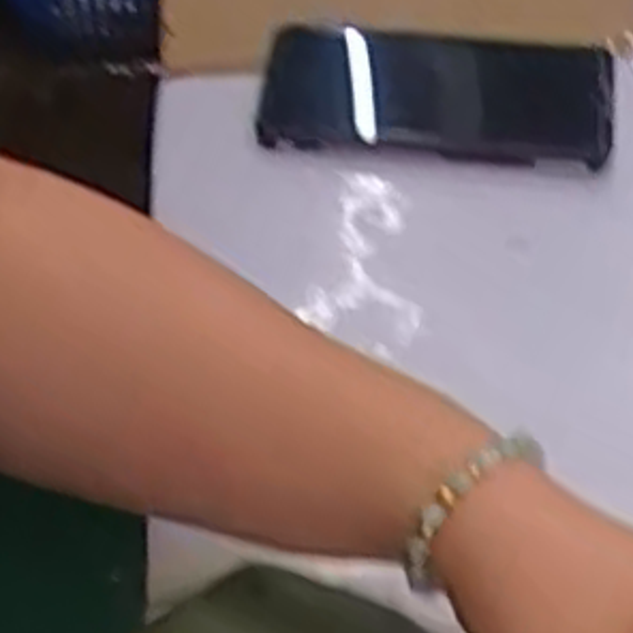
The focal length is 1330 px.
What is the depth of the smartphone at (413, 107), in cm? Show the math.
Edges: (262, 83), (613, 110)
Real size parallel to the image plane ≈ 16.7 cm
Size in pixels = √((613 - 262)² + (110 - 83)²) = 352 px
Distance from the camera = focal length × real size / size in pixels = 1330 × 16.7 / 352 = 63.1 cm
